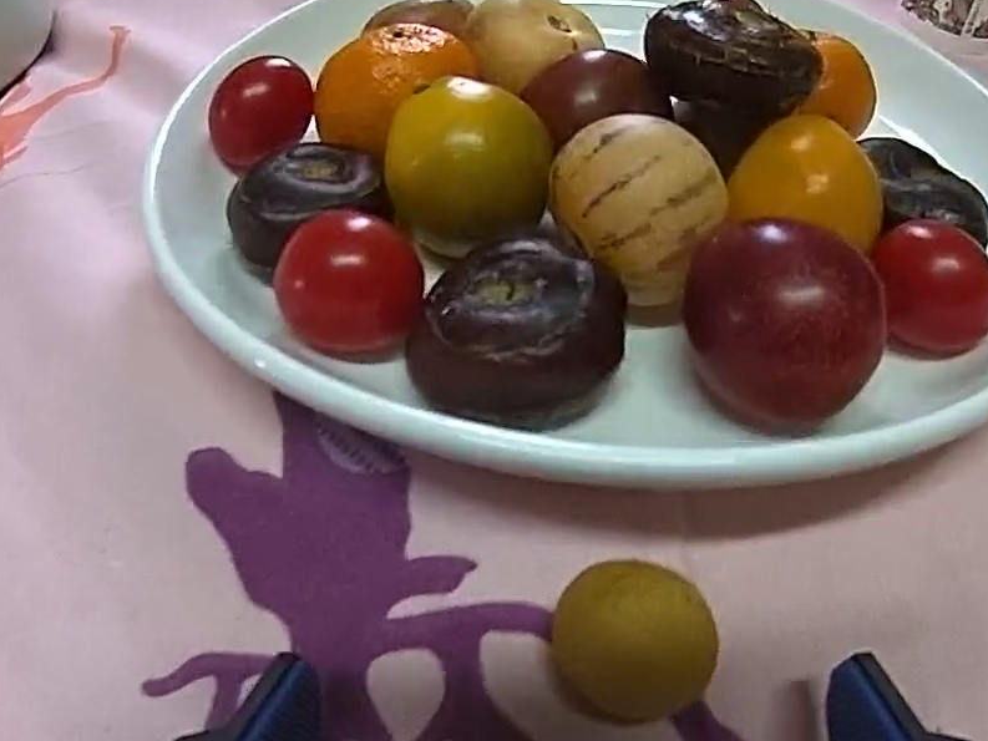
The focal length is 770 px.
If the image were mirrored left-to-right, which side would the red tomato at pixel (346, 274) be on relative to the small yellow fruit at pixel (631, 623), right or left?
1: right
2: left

1

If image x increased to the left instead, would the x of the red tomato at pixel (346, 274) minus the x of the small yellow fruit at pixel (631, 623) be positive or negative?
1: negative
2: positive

2

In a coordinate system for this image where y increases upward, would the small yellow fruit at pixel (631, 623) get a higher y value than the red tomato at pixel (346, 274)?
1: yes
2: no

2

